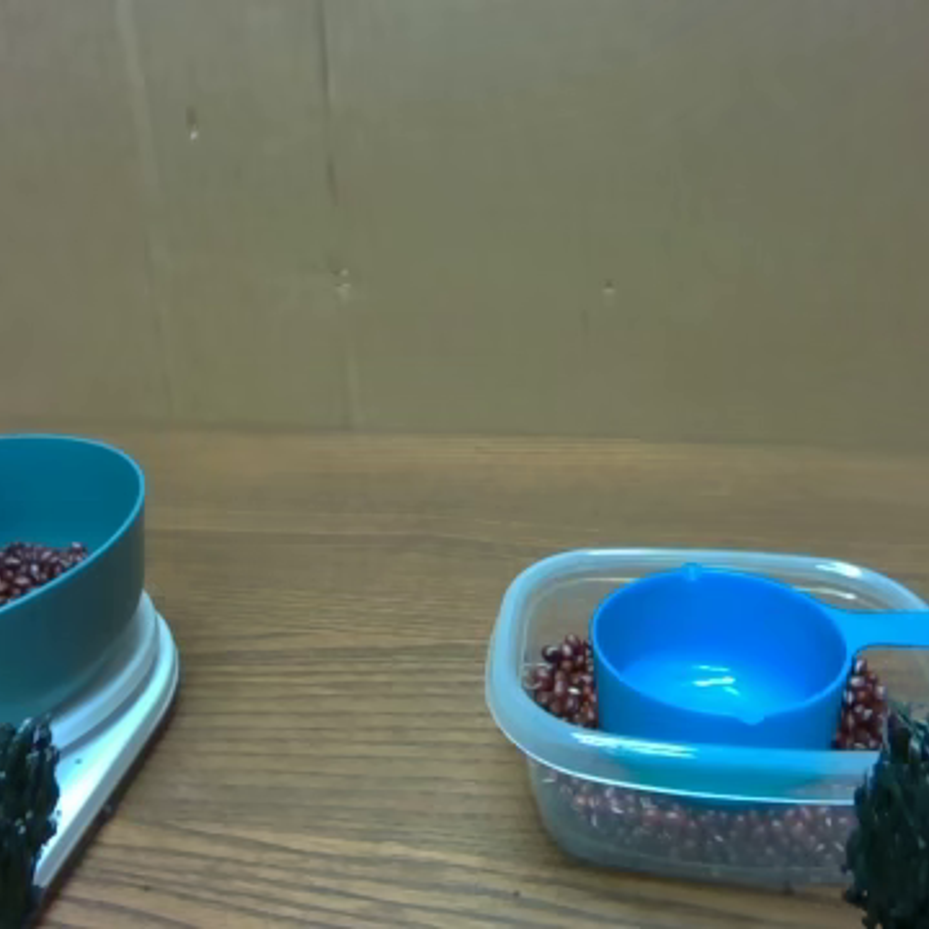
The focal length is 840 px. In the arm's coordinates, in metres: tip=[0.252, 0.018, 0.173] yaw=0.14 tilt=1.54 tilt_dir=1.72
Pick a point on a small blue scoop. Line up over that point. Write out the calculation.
Small blue scoop: at (723, 654)
Going straight down, the gripper lands: below the image
Error right in the image ≈ 0.094 m
Error up in the image ≈ 0.190 m
Image right, in the arm's axes = (cos(yaw), sin(yaw)) = (cos(0.14), sin(0.14)) = (0.990, 0.140)
Image up, in the arm's axes = (-sin(yaw), cos(yaw)) = (-0.140, 0.990)
Move = error right × image right + error up × image up = 0.094 × (0.990, 0.140) + 0.190 × (-0.140, 0.990) = (0.066, 0.201) m
Target = tip + move = (0.252, 0.018) + (0.066, 0.201) = (0.318, 0.219) m
Length of the move = √(0.066² + 0.201²) = 0.212 m
Lined up to begin with (within 0.02 m)? 0.212 ≥ 0.02, so no
